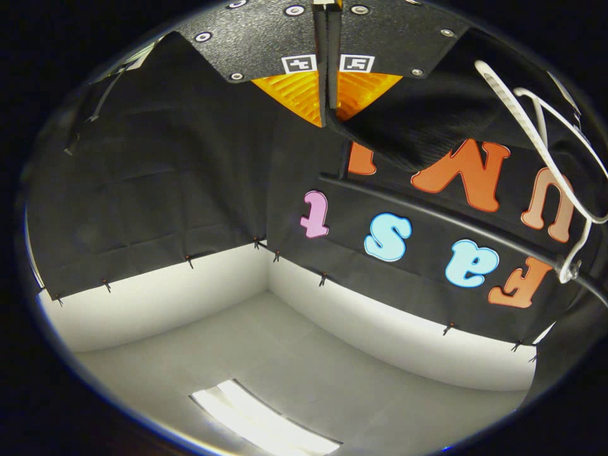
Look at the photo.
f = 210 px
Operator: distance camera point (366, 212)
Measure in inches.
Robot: 35.7 inches
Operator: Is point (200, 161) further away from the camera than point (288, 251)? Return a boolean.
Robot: false
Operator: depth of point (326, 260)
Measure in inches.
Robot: 45.6 inches
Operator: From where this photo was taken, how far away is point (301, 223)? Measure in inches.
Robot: 45.8 inches
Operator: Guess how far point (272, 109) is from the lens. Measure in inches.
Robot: 36.9 inches
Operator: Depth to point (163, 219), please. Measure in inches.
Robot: 37.8 inches
